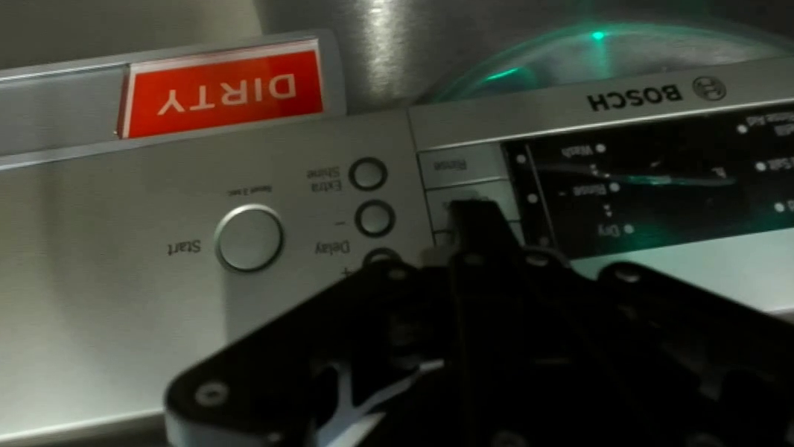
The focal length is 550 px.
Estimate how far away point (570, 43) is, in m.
0.236
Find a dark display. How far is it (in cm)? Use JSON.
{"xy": [681, 179], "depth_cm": 18.5}
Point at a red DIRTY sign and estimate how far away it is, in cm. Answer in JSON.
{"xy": [224, 93], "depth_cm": 21.8}
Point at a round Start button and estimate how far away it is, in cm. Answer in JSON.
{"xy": [249, 238], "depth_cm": 17.8}
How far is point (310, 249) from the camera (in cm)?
17.5
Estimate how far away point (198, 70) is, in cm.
22.5
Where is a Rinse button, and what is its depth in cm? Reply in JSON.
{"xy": [462, 165], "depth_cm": 18.7}
